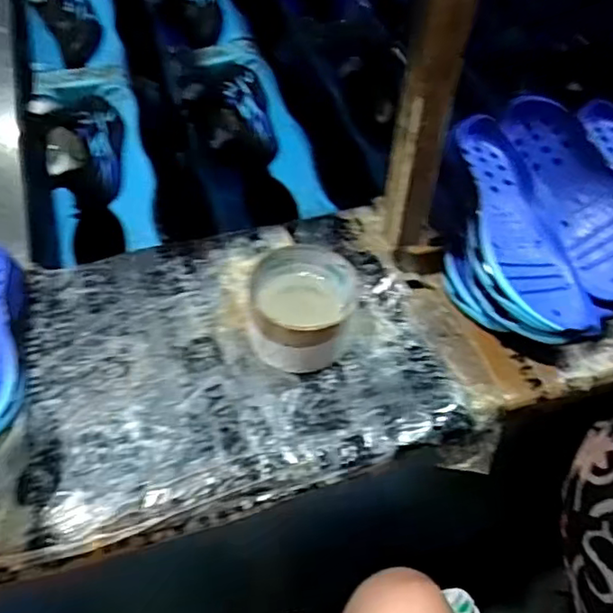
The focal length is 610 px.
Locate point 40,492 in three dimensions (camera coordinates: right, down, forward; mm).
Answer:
(-168, 117, 382)

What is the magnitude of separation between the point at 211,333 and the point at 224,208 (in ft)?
0.684

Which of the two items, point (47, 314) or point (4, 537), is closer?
point (4, 537)

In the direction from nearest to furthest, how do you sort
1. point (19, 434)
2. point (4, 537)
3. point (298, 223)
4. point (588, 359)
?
point (4, 537) → point (19, 434) → point (588, 359) → point (298, 223)

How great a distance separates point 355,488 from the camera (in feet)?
2.778

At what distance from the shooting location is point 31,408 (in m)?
0.421

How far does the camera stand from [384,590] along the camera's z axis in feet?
1.800

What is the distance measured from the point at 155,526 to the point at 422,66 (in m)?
0.325

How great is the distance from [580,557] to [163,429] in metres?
0.329

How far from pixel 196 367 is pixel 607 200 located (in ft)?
1.110

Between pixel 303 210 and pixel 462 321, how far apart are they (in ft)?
0.734

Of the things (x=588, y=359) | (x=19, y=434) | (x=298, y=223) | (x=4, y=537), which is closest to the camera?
(x=4, y=537)

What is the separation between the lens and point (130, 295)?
48.5 cm

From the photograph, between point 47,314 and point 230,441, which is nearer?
point 230,441

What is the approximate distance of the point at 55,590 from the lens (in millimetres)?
755

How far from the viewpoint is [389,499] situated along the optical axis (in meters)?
0.847

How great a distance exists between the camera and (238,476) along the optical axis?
39.5cm

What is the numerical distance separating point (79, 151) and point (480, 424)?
47.2cm

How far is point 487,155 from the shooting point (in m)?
0.486

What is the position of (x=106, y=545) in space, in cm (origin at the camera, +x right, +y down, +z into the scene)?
(-12.7, 15.2, 38.5)

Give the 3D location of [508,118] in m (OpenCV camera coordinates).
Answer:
(0.170, -0.158, 0.513)

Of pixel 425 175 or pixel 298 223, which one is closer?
pixel 425 175

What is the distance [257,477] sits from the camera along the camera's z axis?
1.301 feet
